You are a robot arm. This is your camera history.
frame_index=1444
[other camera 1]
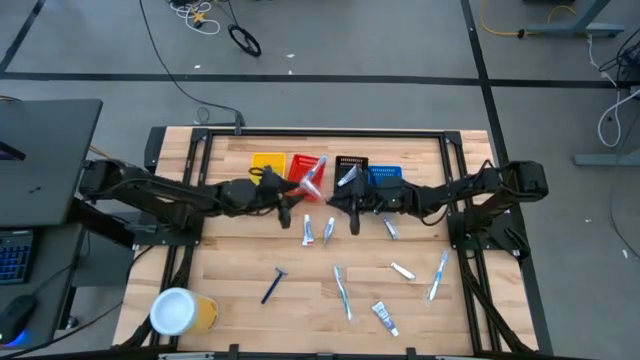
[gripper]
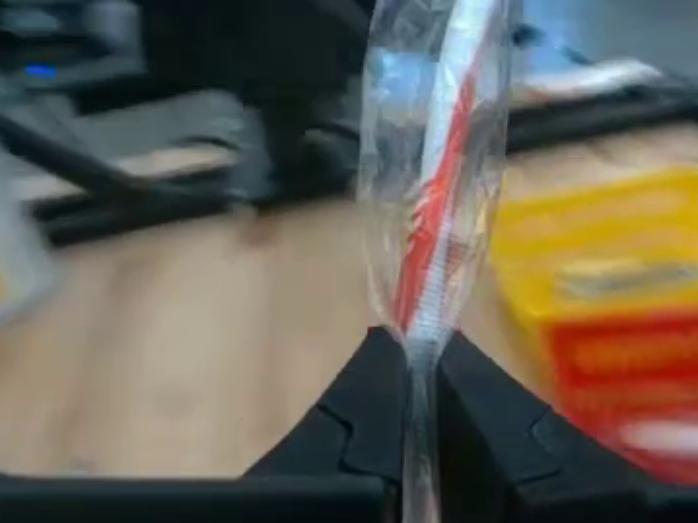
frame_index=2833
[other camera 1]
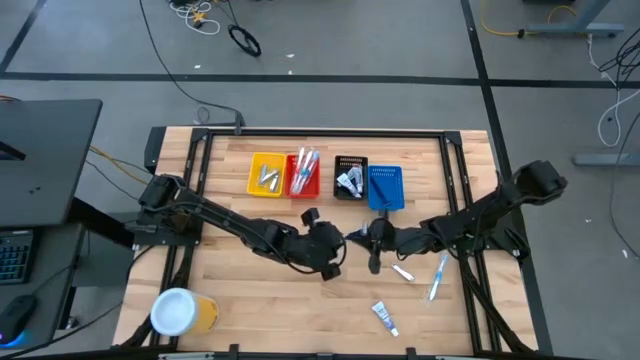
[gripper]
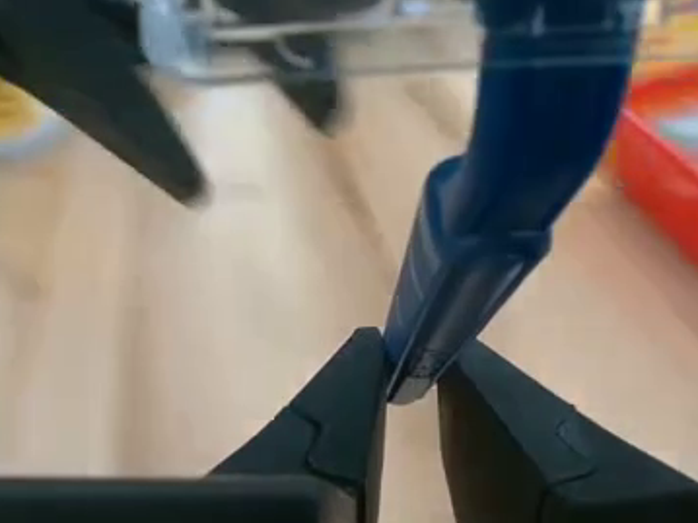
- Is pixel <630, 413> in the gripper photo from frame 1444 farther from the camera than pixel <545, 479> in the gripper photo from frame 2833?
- Yes
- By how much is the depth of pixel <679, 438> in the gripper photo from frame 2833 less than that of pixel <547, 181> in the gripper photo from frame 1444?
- 277 mm
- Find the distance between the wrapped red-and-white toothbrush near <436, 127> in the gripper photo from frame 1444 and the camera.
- 115 mm
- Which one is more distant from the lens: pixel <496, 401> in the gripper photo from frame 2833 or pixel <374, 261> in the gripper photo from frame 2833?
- Pixel <374, 261> in the gripper photo from frame 2833
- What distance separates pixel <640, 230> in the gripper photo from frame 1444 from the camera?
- 398 mm
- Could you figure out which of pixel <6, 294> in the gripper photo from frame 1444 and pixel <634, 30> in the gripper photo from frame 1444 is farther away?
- Pixel <634, 30> in the gripper photo from frame 1444
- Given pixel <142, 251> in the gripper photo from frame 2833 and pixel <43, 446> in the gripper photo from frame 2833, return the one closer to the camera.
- Pixel <43, 446> in the gripper photo from frame 2833
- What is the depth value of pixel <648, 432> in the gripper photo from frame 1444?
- 273 mm
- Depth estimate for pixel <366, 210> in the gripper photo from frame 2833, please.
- 365 mm
